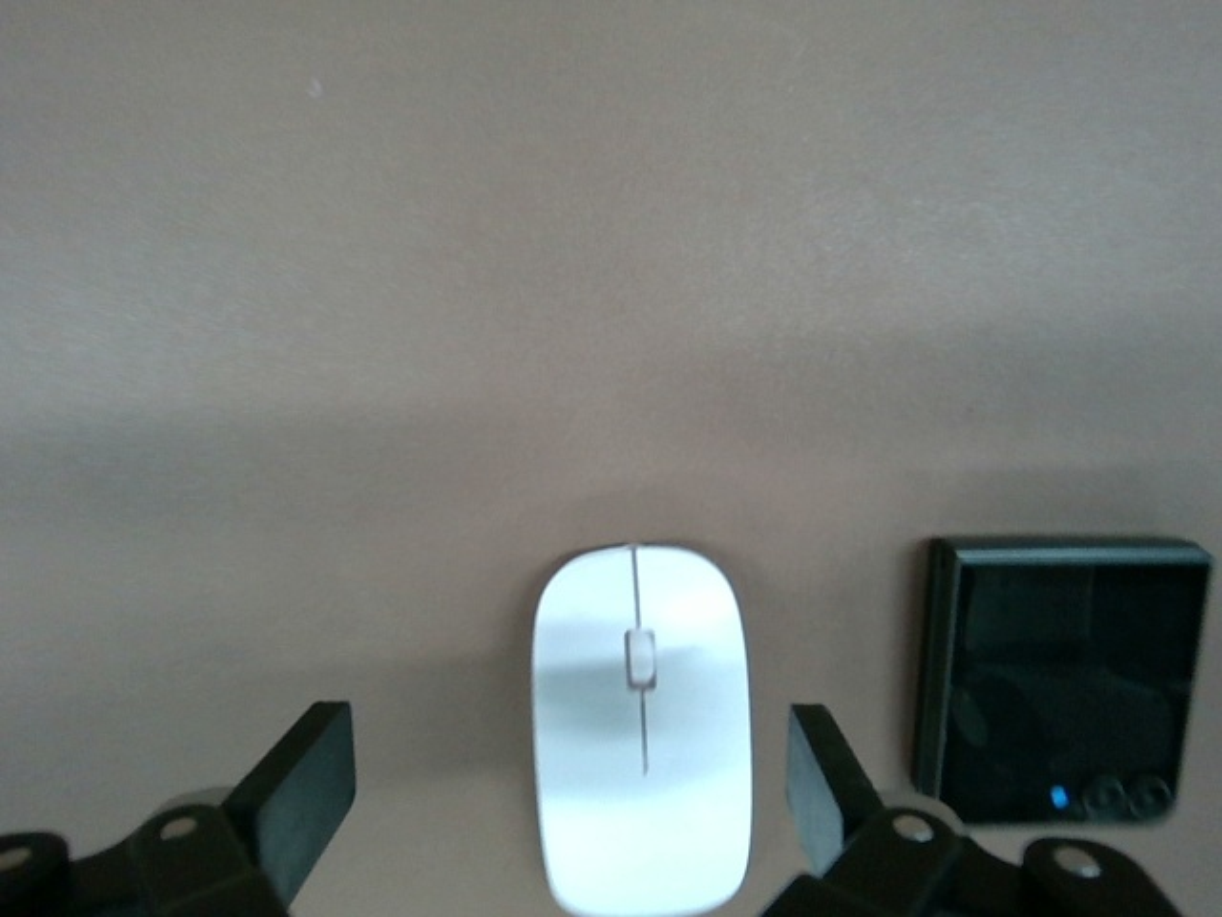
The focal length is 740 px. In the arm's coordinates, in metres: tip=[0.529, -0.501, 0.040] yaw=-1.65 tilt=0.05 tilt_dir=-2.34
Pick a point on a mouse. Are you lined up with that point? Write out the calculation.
Mouse: at (638, 648)
Spot straight below the gripper: (572, 702)
Offset right in the image: about 0.017 m
Offset up in the image: about 0.013 m
Image right, in the arm's axes = (cos(yaw), sin(yaw)) = (cos(-1.65), sin(-1.65)) = (-0.079, -0.997)
Image up, in the arm's axes = (-sin(yaw), cos(yaw)) = (0.997, -0.079)
Move = offset right * image right + offset up * image up = 0.017 * (-0.079, -0.997) + 0.013 * (0.997, -0.079) = (0.012, -0.018) m
Goal = tip + move = (0.529, -0.501) + (0.012, -0.018) = (0.541, -0.519) m
Length of the move = sqrt(0.012^2 + (-0.018)^2) = 0.022 m
Lined up (within 0.02 m)? 0.022 >= 0.02, so no
